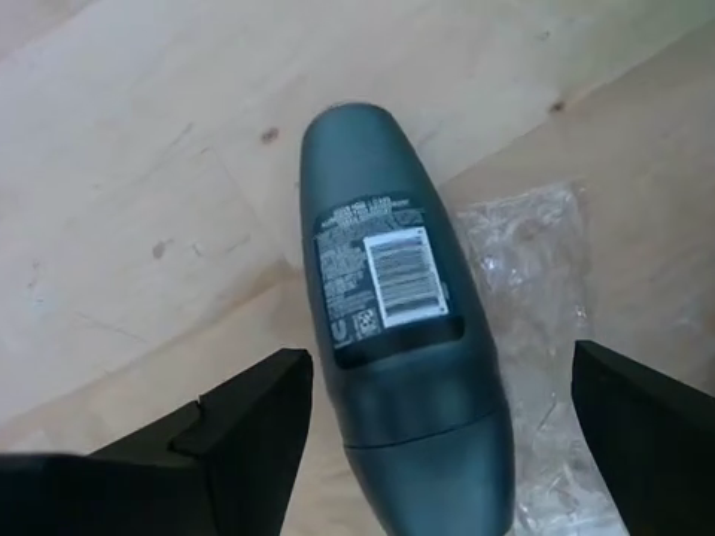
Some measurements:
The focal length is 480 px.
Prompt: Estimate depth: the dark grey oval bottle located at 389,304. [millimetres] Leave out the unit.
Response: 108

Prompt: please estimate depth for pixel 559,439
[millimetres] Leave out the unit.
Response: 155

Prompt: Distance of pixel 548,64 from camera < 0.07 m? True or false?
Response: false

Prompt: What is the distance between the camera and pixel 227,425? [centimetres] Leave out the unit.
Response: 6.8

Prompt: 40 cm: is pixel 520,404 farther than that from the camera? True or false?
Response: false

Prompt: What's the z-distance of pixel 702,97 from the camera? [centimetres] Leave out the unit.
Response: 13.8

